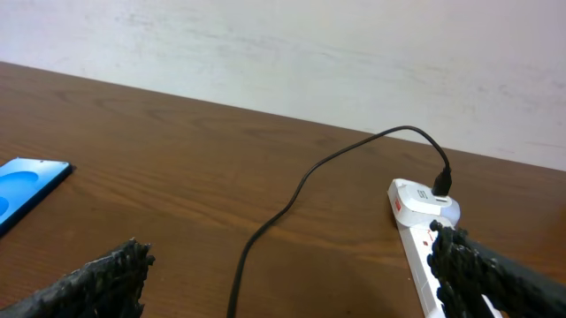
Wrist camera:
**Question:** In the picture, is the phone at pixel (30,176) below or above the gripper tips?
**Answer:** In the picture, the phone at pixel (30,176) is above the gripper tips.

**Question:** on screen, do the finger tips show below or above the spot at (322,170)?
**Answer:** The finger tips appear below the spot at (322,170) in the photo.

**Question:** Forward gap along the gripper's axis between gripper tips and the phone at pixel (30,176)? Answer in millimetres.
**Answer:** In the pointing direction, the distance still to close between the jaws and the phone at pixel (30,176) is 226 millimeters.

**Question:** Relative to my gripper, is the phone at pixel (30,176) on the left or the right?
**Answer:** With respect to the fingers, the phone at pixel (30,176) is located on the left.

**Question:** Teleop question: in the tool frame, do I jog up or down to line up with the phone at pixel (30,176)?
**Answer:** For pointing at the phone at pixel (30,176), the required vertical shift in the gripper frame is down.

